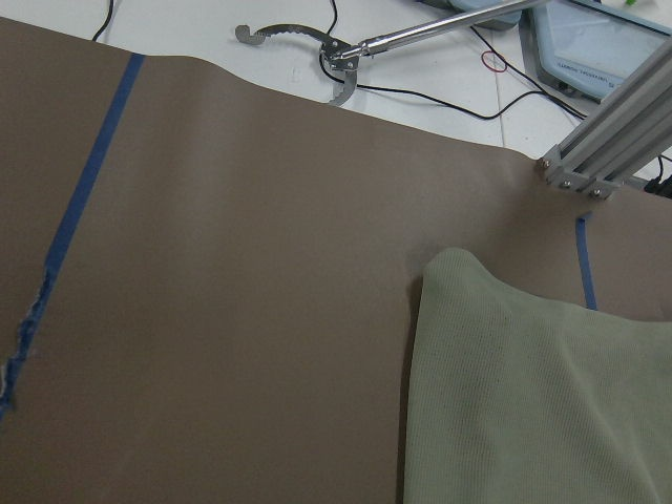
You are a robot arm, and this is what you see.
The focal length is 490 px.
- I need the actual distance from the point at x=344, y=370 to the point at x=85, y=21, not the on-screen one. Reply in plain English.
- 0.483 meters or so.
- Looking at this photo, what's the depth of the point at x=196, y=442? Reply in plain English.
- I'd estimate 0.276 meters.
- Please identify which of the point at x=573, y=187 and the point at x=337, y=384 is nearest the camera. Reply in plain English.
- The nearer one is the point at x=337, y=384.
